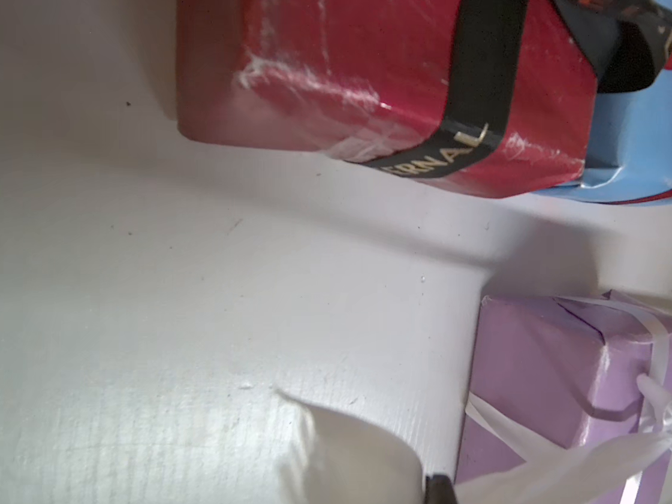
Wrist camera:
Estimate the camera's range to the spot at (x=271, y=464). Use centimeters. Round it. 19cm
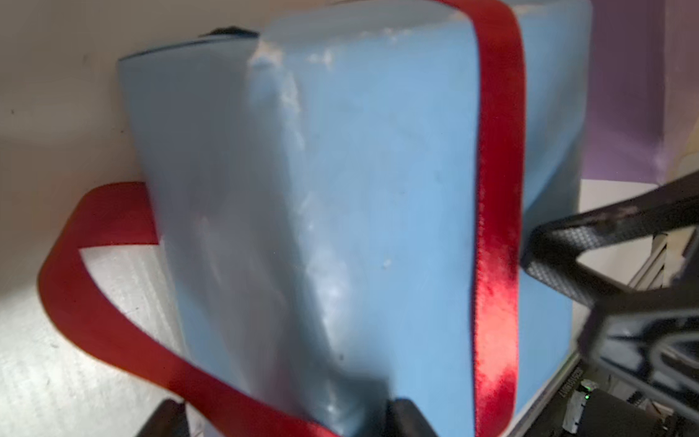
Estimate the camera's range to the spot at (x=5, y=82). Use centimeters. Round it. 9cm
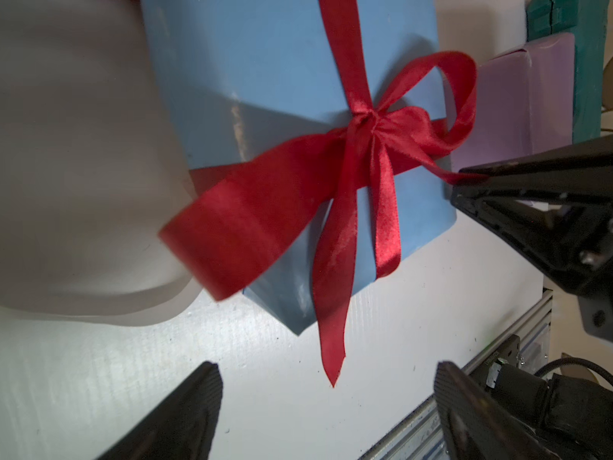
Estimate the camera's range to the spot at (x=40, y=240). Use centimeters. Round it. 13cm
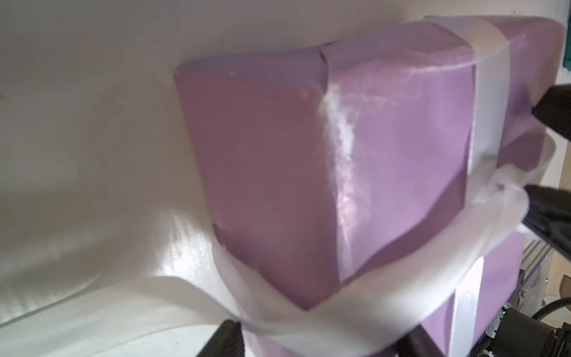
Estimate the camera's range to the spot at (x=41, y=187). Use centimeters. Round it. 10cm
